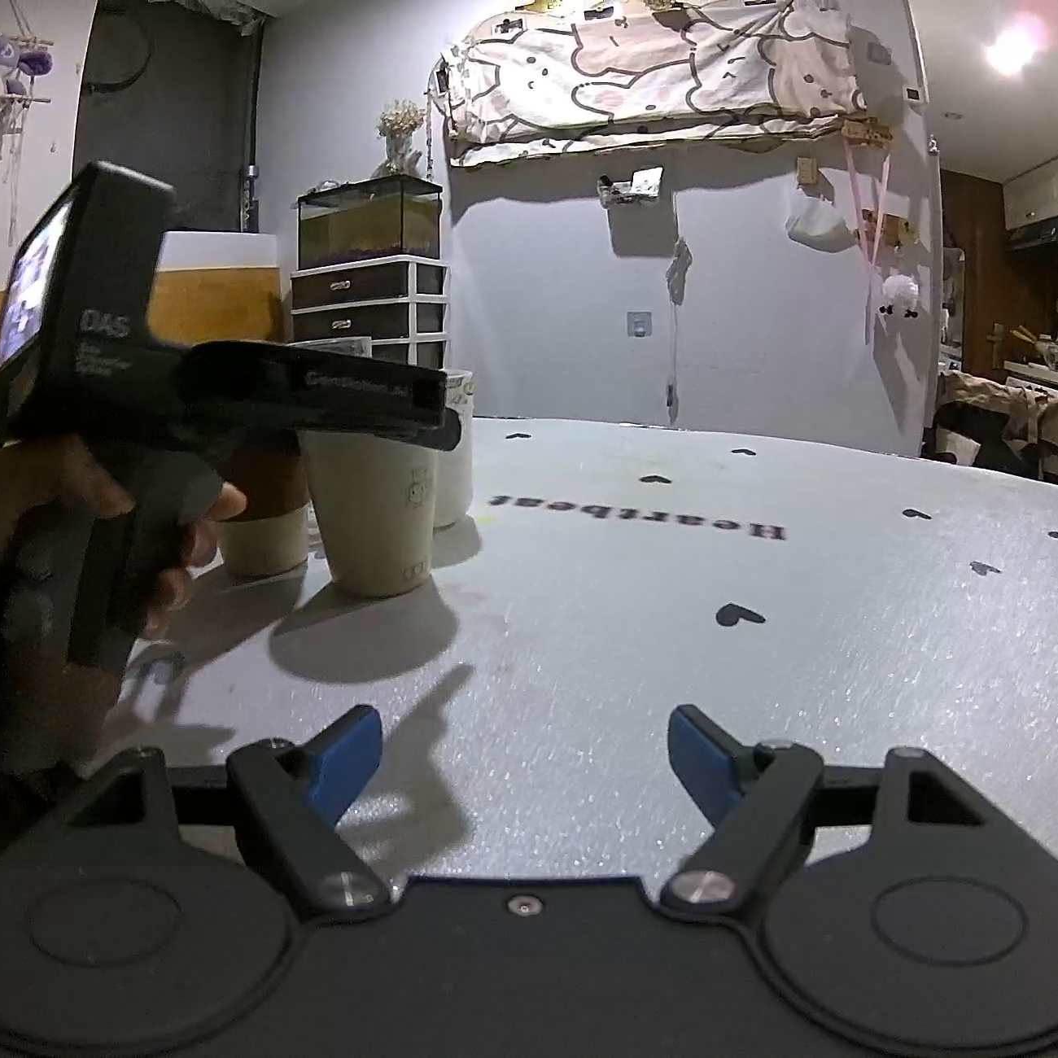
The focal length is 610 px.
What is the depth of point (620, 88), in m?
1.026
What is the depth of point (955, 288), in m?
2.503
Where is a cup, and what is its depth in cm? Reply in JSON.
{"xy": [374, 490], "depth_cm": 28.7}
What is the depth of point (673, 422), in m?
1.336
